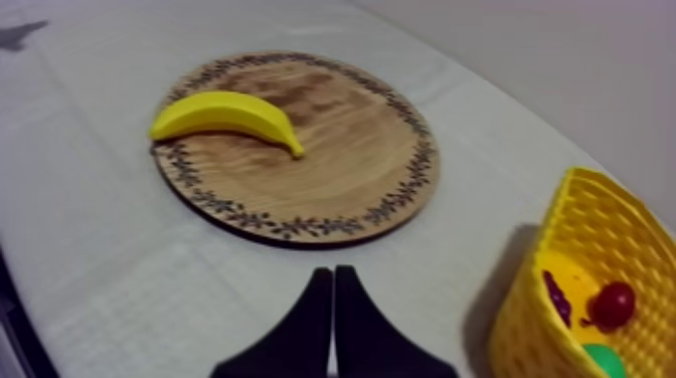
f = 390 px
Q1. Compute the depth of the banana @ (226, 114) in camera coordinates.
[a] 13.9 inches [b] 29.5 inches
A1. [a]

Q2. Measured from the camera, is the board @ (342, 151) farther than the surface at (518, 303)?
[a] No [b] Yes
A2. [b]

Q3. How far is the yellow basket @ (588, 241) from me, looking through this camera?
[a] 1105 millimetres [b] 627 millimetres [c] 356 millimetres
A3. [c]

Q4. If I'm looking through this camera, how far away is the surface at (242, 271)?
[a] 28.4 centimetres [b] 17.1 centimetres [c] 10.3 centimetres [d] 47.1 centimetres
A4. [a]

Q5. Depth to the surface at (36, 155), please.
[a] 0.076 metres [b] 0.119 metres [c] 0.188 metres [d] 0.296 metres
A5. [d]

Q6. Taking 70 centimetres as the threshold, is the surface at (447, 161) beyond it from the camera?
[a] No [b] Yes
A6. [a]

